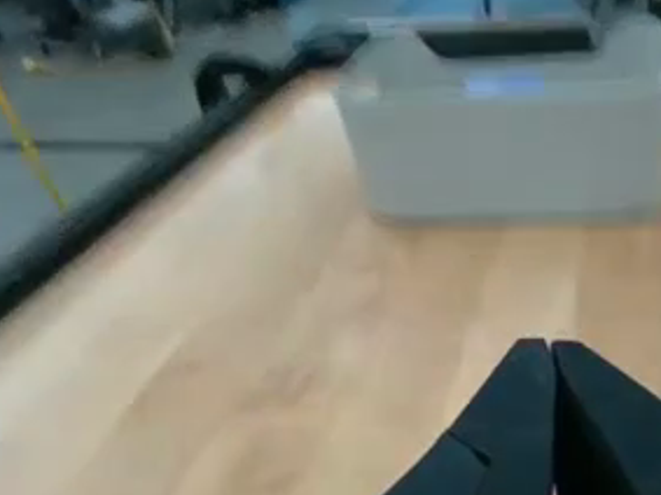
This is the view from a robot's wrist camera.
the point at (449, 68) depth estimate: 53.0cm
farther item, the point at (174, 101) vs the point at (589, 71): the point at (174, 101)
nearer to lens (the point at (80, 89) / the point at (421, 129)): the point at (421, 129)
